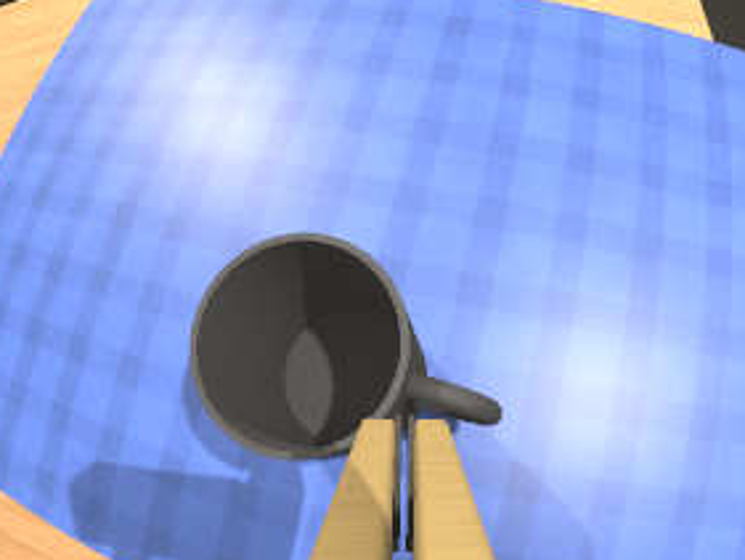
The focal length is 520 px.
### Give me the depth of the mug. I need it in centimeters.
About 27.2 cm.

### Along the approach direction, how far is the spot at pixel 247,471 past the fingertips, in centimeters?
About 12.1 cm.

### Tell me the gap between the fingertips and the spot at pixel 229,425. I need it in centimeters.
About 8.7 cm.

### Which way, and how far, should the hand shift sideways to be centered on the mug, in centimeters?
Left by 5.0 cm.

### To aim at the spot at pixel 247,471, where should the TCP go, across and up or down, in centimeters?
Left by 8.7 cm, down by 12.2 cm.

